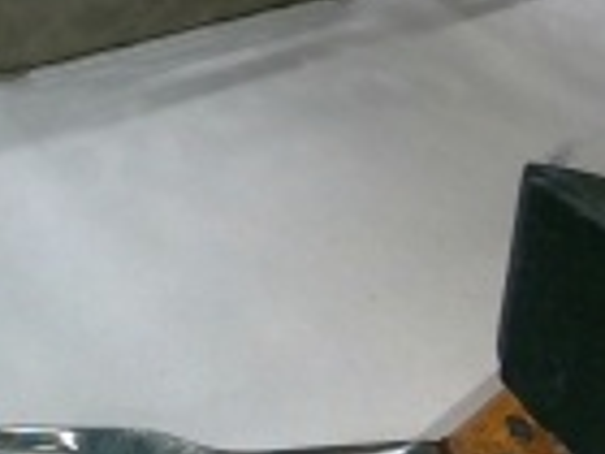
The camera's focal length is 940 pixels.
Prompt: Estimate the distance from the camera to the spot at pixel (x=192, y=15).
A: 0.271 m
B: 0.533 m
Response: A: 0.271 m

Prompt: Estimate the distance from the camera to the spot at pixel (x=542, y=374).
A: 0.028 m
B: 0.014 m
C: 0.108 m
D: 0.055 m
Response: C: 0.108 m

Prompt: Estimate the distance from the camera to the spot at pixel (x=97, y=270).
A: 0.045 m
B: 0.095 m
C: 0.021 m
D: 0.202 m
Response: D: 0.202 m

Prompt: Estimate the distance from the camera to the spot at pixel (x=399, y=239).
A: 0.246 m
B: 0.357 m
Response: A: 0.246 m

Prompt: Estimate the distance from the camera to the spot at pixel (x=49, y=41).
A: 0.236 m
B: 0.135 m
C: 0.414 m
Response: A: 0.236 m

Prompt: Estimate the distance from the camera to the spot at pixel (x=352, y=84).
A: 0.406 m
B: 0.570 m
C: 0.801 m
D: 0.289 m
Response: D: 0.289 m

